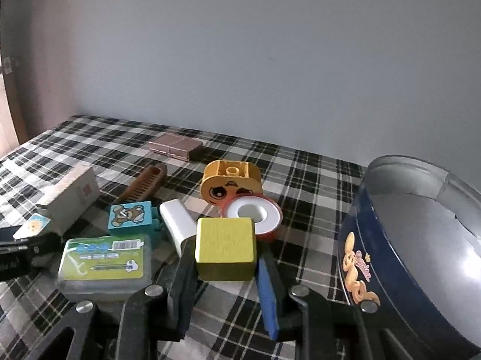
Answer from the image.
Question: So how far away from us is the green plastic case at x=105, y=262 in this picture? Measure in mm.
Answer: 151 mm.

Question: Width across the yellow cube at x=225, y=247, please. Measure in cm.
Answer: 2.8 cm.

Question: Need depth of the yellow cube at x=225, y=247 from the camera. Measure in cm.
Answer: 10.5 cm.

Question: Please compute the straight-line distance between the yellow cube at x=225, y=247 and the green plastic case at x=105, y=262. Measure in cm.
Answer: 10.4 cm.

